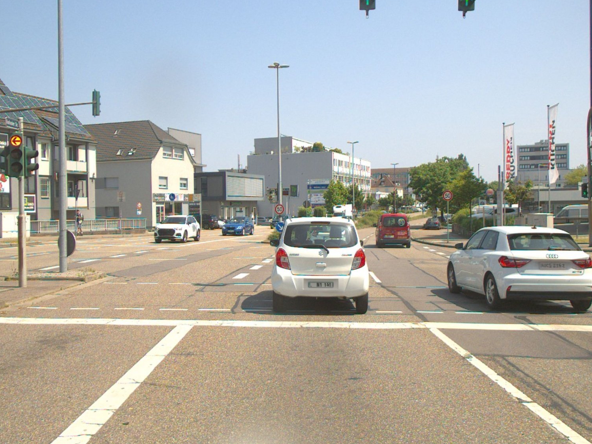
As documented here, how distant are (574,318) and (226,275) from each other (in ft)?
30.7

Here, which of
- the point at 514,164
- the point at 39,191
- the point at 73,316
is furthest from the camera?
the point at 39,191

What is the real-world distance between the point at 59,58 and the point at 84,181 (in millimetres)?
46994

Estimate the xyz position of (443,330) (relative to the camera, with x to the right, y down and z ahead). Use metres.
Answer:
(2.04, 1.43, 8.89)

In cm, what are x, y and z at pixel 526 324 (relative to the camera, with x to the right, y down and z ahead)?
(336, 144, 946)

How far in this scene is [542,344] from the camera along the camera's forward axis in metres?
8.10

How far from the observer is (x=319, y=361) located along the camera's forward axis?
6.91 meters

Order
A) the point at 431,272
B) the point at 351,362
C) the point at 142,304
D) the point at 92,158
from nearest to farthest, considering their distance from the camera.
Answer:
the point at 351,362 → the point at 142,304 → the point at 431,272 → the point at 92,158

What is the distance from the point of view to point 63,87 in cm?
1569

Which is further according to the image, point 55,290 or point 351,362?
point 55,290

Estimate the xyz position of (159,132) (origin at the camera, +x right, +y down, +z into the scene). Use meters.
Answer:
(-16.18, -10.05, 74.91)

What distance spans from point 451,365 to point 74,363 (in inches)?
160

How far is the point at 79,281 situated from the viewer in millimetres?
14795

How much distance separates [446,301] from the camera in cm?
1233

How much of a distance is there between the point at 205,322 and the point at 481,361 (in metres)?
4.10

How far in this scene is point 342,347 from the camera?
771 cm

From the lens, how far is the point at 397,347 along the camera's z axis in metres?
7.79

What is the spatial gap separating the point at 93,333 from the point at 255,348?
237 cm

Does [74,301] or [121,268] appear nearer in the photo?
[74,301]

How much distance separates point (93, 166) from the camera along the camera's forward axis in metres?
61.4

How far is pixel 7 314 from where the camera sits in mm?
10120

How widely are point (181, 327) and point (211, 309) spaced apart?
1.77 meters

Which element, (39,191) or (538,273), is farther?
(39,191)
